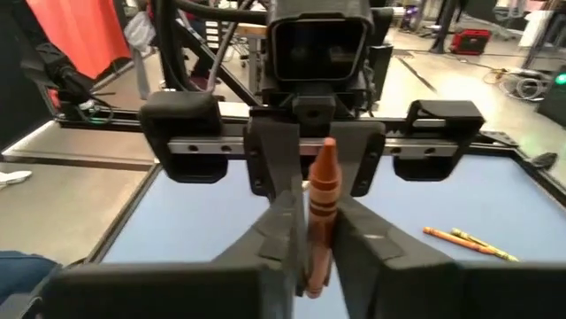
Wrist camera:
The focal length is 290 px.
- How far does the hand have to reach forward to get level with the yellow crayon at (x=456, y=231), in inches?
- About 10.7in
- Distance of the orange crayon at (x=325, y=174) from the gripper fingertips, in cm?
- About 2.9cm
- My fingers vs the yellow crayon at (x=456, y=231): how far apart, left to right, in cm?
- Right by 25.5cm
